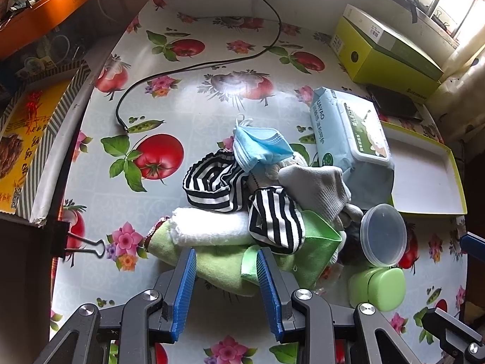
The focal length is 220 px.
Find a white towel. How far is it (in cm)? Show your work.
Position in the image: (193, 226)
Opposite edges: (211, 211), (211, 245)
Span in pixels = 245 − 211 = 34 px
Actual span ≈ 3.1 cm
Distance from the camera = focal length × actual span ÷ span in pixels = 220 × 3.1 ÷ 34 = 20.1 cm
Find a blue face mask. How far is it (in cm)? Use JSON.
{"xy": [261, 145], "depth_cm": 21.4}
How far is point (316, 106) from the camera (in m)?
0.270
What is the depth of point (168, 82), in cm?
31.4
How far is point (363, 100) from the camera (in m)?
0.247
